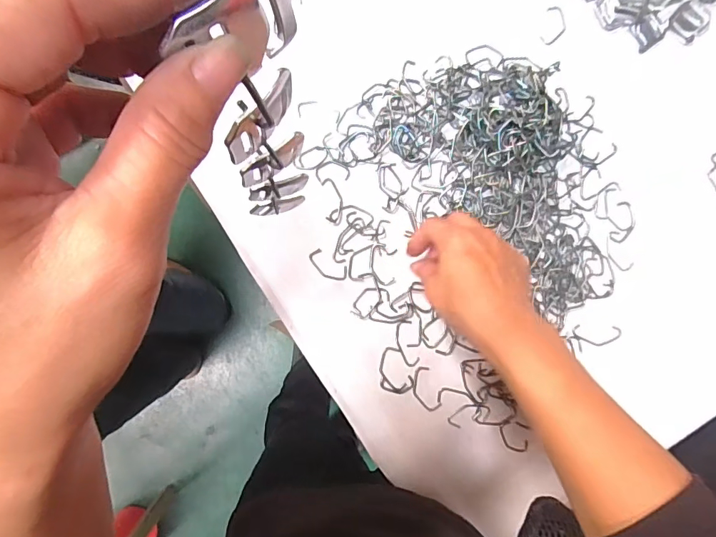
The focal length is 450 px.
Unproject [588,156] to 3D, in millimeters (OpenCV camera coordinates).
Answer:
(212, -104, 429)

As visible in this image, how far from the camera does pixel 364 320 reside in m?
0.406

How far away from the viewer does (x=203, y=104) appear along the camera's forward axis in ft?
0.331

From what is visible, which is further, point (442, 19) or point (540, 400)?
point (442, 19)

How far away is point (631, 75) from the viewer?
428mm

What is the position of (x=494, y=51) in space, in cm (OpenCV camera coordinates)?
(12.5, -20.0, 42.0)

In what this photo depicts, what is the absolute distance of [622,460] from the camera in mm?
242

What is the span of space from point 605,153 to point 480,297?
0.762 feet

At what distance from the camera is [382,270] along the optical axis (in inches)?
15.99

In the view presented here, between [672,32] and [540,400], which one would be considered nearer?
[540,400]

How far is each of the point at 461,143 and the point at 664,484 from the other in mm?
288

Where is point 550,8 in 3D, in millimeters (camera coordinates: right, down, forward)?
(177, -241, 428)

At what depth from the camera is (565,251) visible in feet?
1.381

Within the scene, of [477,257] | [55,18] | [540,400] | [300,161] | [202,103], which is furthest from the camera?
[300,161]

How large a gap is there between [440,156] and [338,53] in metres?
0.133

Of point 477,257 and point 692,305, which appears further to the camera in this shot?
point 692,305

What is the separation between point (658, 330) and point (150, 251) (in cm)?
46.7

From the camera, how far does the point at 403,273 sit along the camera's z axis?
0.406 m

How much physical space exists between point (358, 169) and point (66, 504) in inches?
13.01

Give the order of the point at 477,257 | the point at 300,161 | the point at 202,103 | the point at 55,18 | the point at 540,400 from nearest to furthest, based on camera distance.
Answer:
1. the point at 55,18
2. the point at 202,103
3. the point at 540,400
4. the point at 477,257
5. the point at 300,161

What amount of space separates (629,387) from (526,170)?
21.9 centimetres

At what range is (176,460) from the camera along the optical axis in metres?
1.119

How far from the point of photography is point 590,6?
42.8cm
